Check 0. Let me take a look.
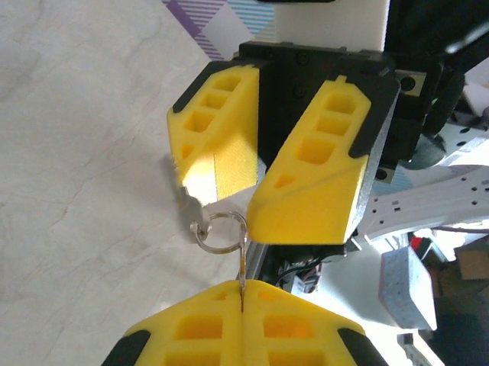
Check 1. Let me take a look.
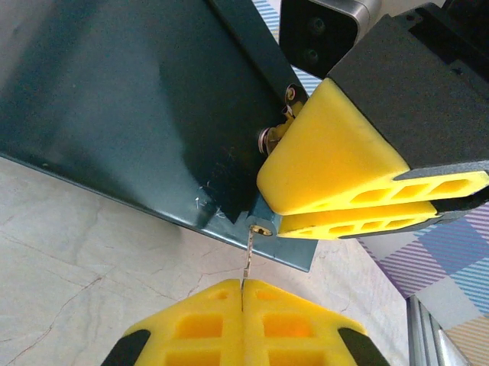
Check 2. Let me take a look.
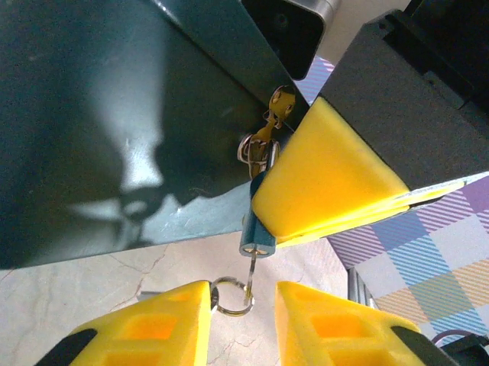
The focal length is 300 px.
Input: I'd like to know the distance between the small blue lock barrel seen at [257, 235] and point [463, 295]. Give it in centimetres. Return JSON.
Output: {"value_cm": 70.4}
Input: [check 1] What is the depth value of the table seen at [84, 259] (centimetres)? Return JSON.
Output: {"value_cm": 17.7}
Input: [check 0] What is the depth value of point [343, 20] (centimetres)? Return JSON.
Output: {"value_cm": 13.0}
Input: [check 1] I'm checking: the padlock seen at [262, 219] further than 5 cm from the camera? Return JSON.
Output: {"value": true}
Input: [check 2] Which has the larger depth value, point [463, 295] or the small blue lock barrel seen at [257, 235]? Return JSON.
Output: {"value": "point [463, 295]"}
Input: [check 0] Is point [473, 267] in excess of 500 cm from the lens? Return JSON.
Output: {"value": false}
